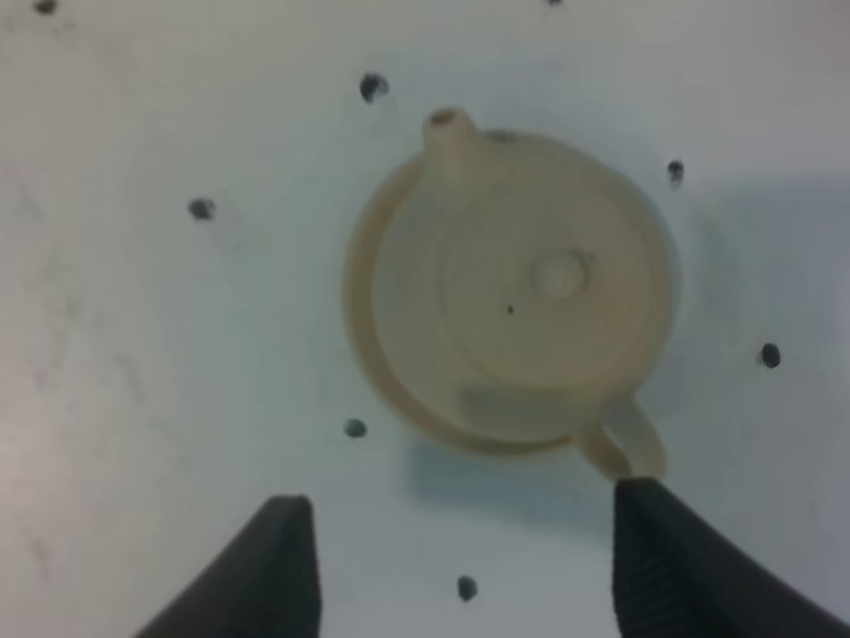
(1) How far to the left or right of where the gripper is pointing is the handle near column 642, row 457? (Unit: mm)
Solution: right 60mm
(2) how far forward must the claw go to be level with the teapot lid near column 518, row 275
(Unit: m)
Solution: 0.094m
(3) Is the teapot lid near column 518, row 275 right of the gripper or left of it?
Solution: right
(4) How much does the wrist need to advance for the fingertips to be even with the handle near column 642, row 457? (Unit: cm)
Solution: 9.4cm
